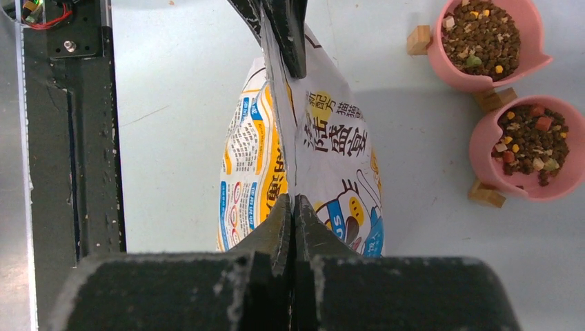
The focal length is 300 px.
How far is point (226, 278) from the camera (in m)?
0.03
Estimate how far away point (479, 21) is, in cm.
36.7
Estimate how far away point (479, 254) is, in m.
0.40
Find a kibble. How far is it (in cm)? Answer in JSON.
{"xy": [532, 152], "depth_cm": 36.4}
